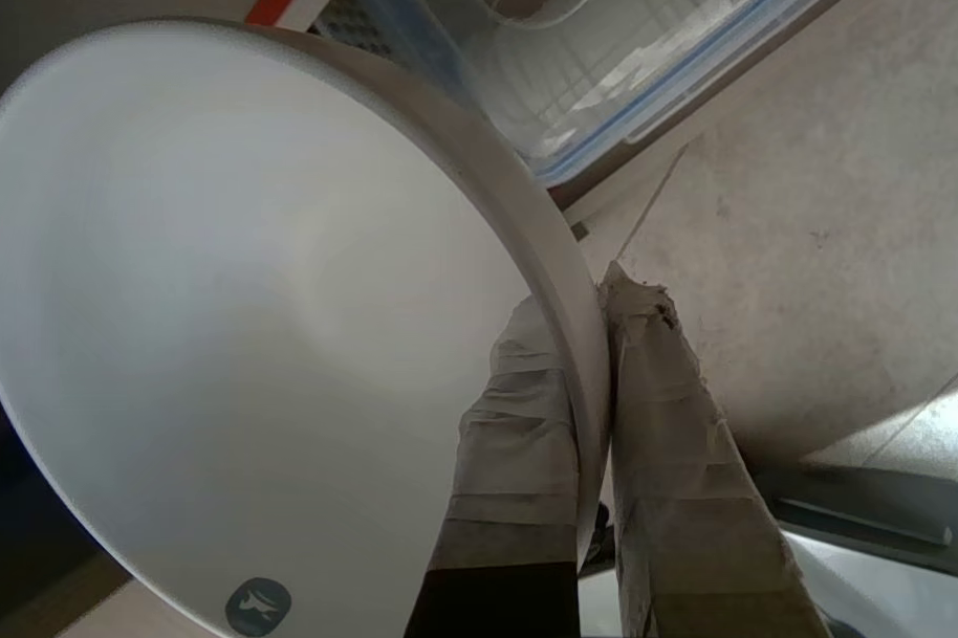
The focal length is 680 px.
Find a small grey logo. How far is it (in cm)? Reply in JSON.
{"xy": [261, 598], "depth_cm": 12.8}
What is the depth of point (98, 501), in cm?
12.2
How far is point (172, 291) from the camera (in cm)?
12.9
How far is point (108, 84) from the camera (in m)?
0.093
